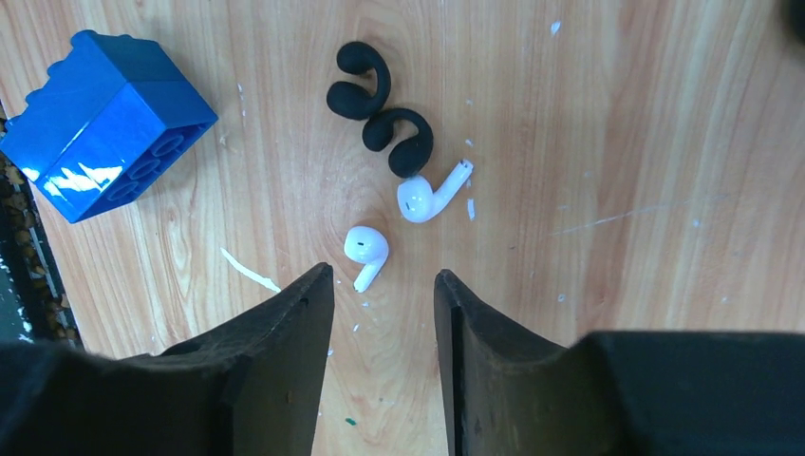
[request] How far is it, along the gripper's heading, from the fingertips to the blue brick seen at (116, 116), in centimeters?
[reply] 3.7 cm
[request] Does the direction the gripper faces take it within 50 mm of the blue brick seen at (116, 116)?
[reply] No
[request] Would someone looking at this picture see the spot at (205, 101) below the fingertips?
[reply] No
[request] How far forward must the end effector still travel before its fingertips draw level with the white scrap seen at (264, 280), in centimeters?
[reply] 2.1 cm
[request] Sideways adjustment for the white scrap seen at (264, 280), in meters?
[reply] 0.057 m to the left
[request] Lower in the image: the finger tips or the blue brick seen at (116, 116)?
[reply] The finger tips
